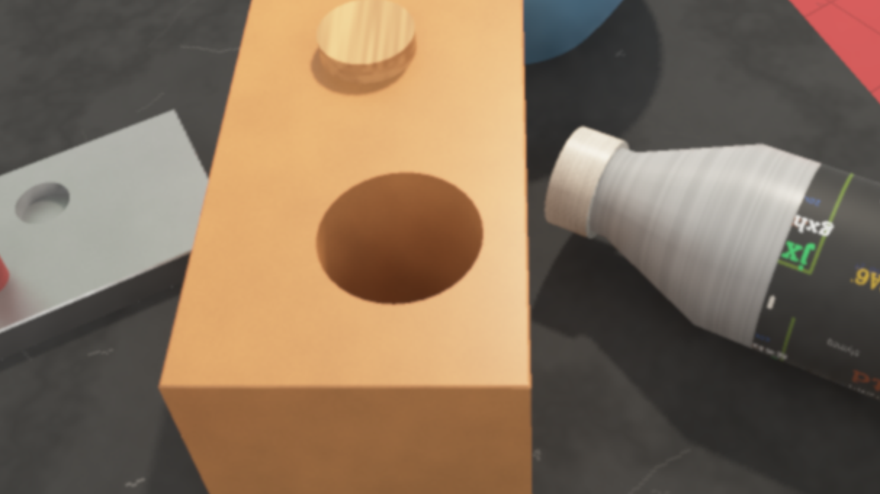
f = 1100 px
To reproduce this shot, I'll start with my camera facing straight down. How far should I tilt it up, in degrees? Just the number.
38
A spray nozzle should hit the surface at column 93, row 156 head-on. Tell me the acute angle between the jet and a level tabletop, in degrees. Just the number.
90
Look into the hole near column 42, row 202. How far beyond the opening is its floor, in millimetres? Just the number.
6
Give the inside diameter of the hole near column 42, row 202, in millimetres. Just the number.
18
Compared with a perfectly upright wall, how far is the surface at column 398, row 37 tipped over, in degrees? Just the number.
90
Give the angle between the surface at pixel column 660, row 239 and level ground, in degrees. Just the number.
63
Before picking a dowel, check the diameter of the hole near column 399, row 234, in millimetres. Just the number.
40
